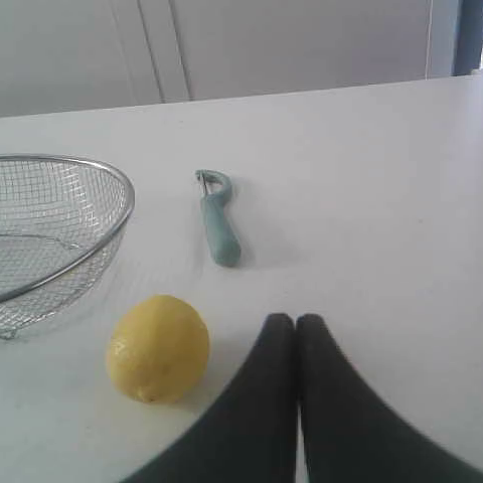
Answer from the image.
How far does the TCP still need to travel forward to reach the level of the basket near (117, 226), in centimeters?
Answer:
23 centimeters in the pointing direction.
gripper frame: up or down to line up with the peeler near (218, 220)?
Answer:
In the end effector's frame, pointing straight at the peeler near (218, 220) requires the gripper to move down.
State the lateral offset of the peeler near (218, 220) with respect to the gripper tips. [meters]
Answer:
Maybe 0.06 meters to the left.
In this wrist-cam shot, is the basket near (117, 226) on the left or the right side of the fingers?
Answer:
From what I can see, left.
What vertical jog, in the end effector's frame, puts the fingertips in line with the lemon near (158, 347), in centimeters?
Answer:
The TCP, moving up or down in the gripper's frame to center on the lemon near (158, 347), needs to go 9 centimeters down.
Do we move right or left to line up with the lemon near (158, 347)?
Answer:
Going by the photo, left.
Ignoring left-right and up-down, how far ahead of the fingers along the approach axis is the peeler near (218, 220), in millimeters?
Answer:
312 millimeters from the fingertips.
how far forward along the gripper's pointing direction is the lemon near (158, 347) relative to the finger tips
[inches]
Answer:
5 inches or so.
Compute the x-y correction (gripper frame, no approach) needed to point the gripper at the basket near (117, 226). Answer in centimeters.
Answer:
It's 12 centimeters to the left and 5 centimeters down.
